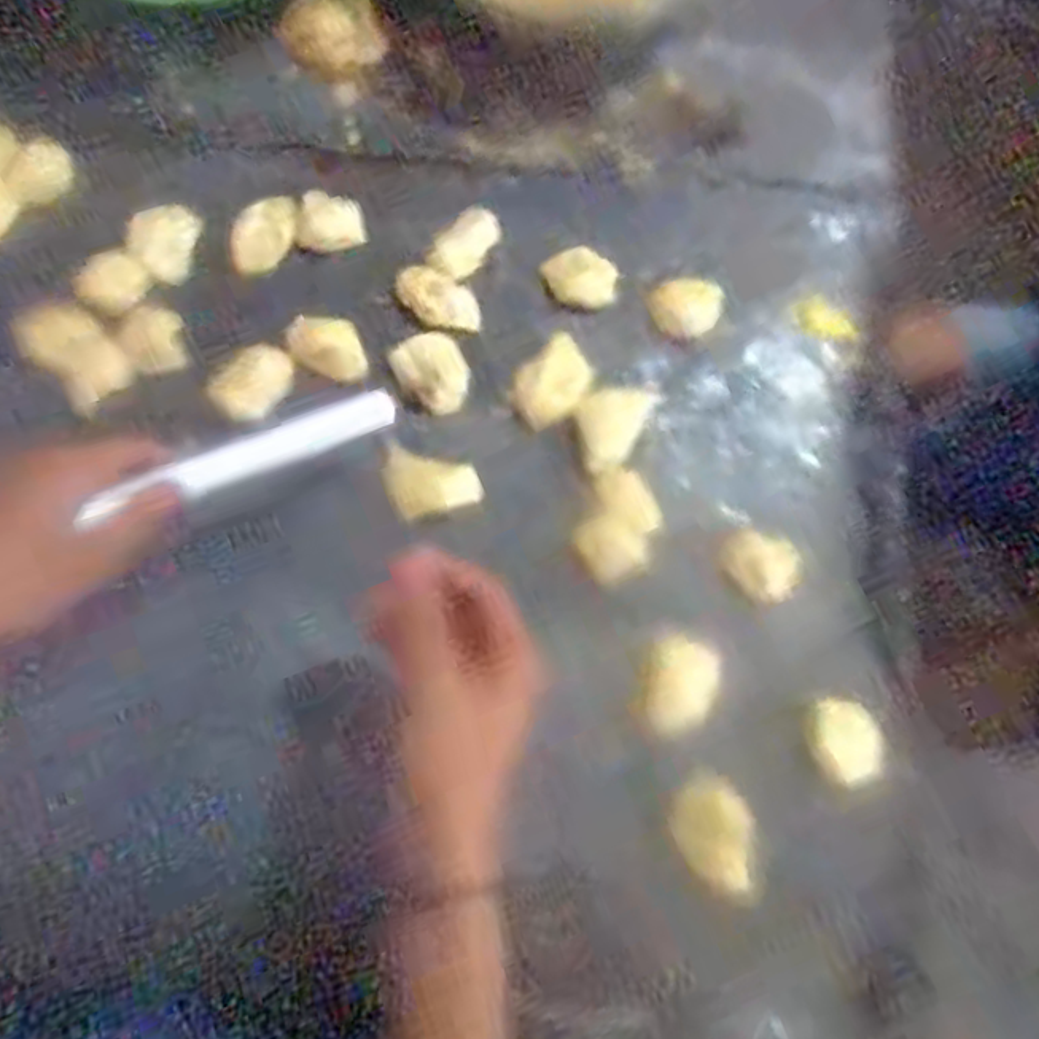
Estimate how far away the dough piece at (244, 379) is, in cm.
65.0
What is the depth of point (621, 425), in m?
0.617
